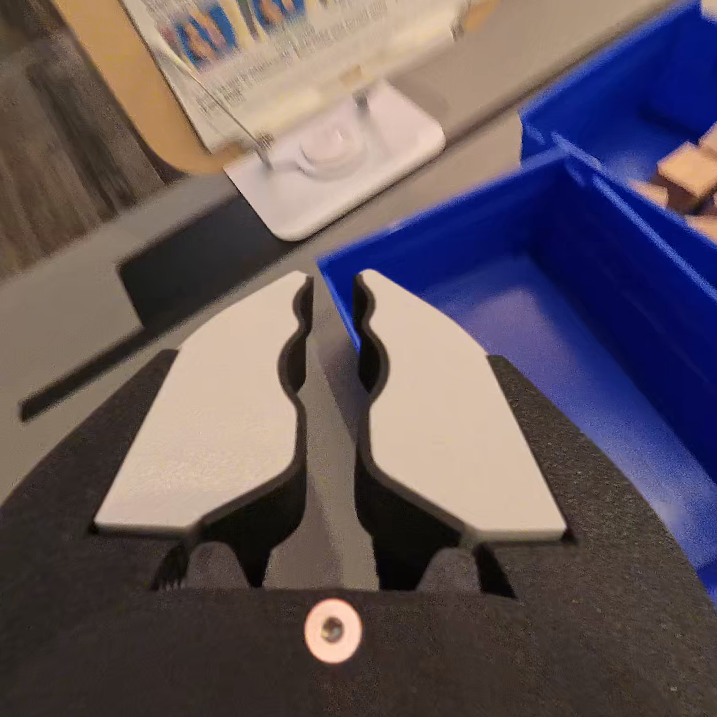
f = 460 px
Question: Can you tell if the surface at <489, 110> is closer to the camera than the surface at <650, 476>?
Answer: No

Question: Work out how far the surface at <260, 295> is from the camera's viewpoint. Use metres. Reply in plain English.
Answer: From the viewpoint of this photo, the surface at <260, 295> is 0.112 m away.

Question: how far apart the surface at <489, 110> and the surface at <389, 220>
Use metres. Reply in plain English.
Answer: Measured in 3D, the distance from the surface at <489, 110> to the surface at <389, 220> is 0.188 m.

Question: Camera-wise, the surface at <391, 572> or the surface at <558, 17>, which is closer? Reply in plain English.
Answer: Of the surface at <391, 572> and the surface at <558, 17>, nearest the camera position is the surface at <391, 572>.

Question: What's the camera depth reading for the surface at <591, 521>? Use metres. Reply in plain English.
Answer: From the viewpoint of this photo, the surface at <591, 521> is 0.070 m away.

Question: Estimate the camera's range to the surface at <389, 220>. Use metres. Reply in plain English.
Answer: Along the camera's viewing axis, the surface at <389, 220> is 0.468 m out.

